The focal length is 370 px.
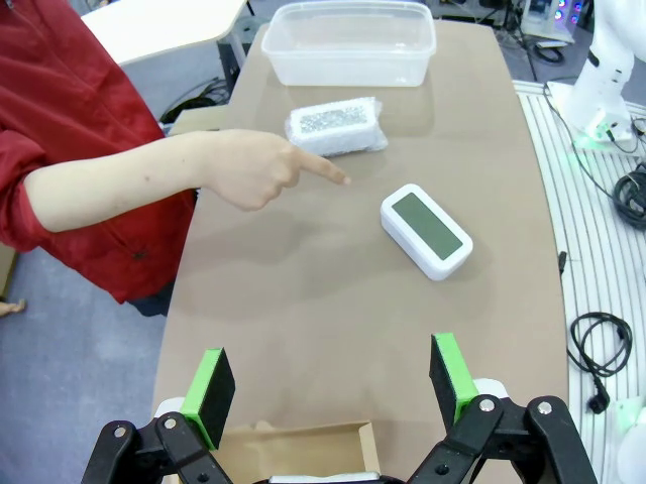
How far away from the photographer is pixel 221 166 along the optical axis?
391 mm

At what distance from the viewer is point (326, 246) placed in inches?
21.51

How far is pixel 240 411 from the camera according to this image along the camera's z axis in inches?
18.02

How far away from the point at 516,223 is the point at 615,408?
41.9 cm

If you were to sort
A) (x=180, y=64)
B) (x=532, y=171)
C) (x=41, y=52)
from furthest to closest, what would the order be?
1. (x=180, y=64)
2. (x=532, y=171)
3. (x=41, y=52)

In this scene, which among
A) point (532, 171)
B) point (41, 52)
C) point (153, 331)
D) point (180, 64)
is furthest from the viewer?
point (180, 64)

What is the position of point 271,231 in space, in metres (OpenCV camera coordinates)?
(-0.085, -0.026, 0.568)

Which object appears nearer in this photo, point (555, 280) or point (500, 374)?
point (500, 374)

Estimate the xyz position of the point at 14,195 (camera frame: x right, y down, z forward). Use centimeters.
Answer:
(-41.9, -7.1, 36.2)

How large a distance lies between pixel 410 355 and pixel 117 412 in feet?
4.928

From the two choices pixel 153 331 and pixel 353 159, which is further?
pixel 153 331

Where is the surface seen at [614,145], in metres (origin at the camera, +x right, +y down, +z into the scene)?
(0.738, -0.262, 0.703)

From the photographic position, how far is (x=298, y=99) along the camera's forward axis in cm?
68.7

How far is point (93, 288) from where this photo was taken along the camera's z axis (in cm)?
163.8

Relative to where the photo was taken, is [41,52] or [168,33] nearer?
[41,52]

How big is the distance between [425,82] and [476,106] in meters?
0.117

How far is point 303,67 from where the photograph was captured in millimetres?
636

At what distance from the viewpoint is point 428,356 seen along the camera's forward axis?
46.3cm

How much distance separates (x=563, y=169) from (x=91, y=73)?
38.36 inches

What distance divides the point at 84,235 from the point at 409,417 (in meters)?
0.567

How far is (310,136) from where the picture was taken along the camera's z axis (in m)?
0.568

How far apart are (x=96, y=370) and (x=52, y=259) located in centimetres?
79.7

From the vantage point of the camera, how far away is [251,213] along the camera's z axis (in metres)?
0.586
